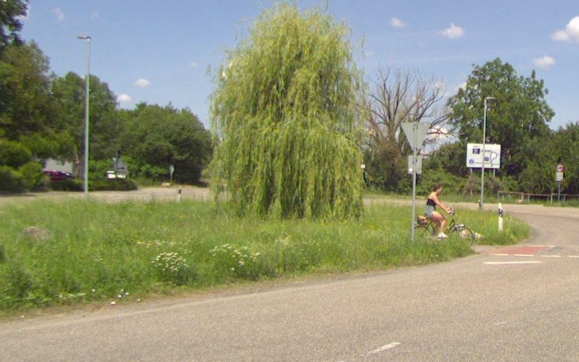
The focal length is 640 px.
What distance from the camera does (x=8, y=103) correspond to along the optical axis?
1967 inches

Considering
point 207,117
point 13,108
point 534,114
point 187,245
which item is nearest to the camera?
point 187,245

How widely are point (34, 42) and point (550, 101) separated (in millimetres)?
50081

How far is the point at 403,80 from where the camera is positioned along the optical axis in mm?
75764

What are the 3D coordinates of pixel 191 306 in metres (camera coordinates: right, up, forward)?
(-1.22, -1.55, 8.53)

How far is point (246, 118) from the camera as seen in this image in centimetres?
2776

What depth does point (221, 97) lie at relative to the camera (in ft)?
95.5

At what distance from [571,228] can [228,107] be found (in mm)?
15821

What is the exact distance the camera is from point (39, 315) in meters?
8.09

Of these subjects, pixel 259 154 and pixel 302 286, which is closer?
pixel 302 286

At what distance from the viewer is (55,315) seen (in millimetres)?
8108

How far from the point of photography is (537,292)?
936 cm

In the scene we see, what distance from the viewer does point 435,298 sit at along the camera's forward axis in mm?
8806

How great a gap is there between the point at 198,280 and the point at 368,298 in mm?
2800

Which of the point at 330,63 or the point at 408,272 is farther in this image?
the point at 330,63

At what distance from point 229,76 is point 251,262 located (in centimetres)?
1951

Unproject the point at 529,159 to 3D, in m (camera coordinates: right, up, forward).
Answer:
(25.72, 2.24, 66.11)

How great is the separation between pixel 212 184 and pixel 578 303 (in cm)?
2134

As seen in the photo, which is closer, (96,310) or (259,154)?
(96,310)

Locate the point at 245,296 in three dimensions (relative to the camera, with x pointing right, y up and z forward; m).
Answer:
(-0.61, -1.61, 9.49)

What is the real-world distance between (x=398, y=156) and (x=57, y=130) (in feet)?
109

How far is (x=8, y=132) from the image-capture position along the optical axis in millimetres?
50559

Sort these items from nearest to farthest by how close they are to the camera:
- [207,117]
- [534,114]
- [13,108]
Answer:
[207,117] < [13,108] < [534,114]
